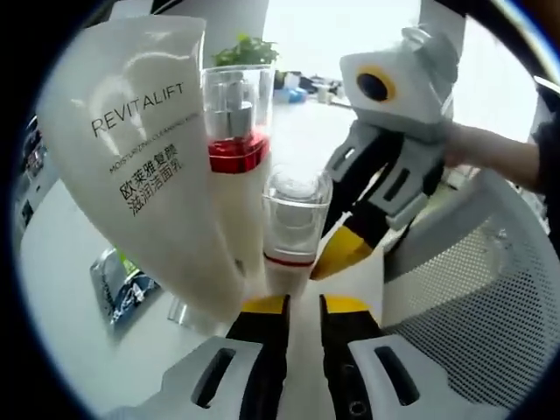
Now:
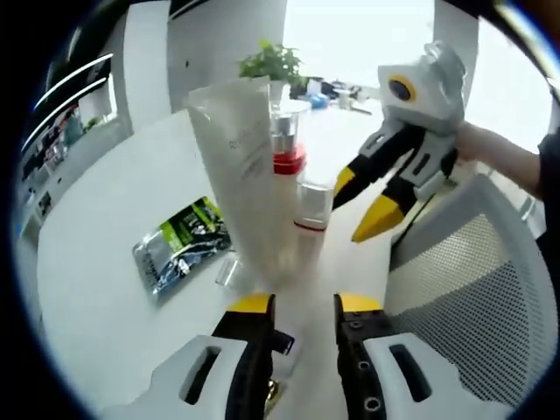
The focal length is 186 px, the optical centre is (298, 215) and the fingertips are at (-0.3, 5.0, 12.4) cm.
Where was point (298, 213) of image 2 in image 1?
[268, 241]
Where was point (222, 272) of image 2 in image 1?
[175, 305]
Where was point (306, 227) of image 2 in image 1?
[282, 262]
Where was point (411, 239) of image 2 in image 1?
[408, 247]
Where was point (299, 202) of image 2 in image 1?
[267, 224]
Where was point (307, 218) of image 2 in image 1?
[282, 250]
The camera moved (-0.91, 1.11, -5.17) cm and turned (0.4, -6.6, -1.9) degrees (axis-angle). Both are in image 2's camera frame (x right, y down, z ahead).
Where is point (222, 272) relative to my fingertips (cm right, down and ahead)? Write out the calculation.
Same point in image 1: (175, 305)
Lens distortion: too large to triangulate
Estimated depth: about 19.6 cm
Right of the camera: about -8.8 cm
Down from the camera: about 6.6 cm
From the fingertips = (right, down, depth) - fingertips = (-8.8, 6.6, 19.6) - (-0.3, 5.0, 12.4) = (-8.5, 1.6, 7.2) cm
Would the fingertips close on that exact spot? no
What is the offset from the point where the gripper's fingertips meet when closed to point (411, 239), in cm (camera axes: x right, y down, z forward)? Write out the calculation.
Same point in image 1: (408, 247)
Lens distortion: significant, but it mostly cancels in the depth
Corrected for the turn = (408, 247) rotated by (-0.4, 6.6, 1.9) degrees = (438, 255)
Shift in x = 438 - 411 = 27 px
Pixels from centre = 438 - 298 = 140 px
Depth = (focal length * move right - pixels from centre * move ahead) / shift = (186 * (-0.91) - 140 * (-5.17)) / 27 = (-169.26 - (-723.8)) / 27 = 554.54 / 27 = 20.5 cm
Right of the camera: about 14.5 cm
Down from the camera: about 3.0 cm
From the fingertips = (right, down, depth) - fingertips = (14.5, 3.0, 20.5) - (-0.3, 5.0, 12.4) = (14.8, -2.0, 8.1) cm
Would the fingertips close on that exact spot? no
